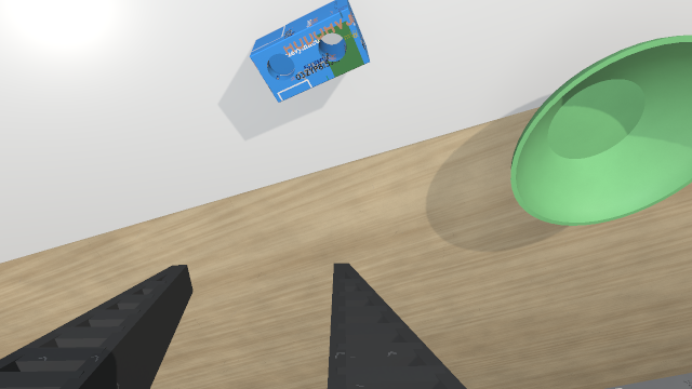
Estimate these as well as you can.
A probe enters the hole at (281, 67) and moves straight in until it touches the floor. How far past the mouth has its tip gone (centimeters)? 1.0
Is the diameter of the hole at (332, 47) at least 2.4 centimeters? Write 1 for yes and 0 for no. 0
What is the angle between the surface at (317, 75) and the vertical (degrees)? 90
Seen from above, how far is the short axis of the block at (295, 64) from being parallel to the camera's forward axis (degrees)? 24
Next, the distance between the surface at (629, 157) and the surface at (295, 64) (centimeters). 28.0
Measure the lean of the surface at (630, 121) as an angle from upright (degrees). 89
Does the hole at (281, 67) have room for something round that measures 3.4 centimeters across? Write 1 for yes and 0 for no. 0
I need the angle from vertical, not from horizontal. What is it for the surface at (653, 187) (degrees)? 36
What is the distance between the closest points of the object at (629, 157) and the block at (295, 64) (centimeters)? 11.4
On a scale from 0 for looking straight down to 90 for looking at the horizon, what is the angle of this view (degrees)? 42
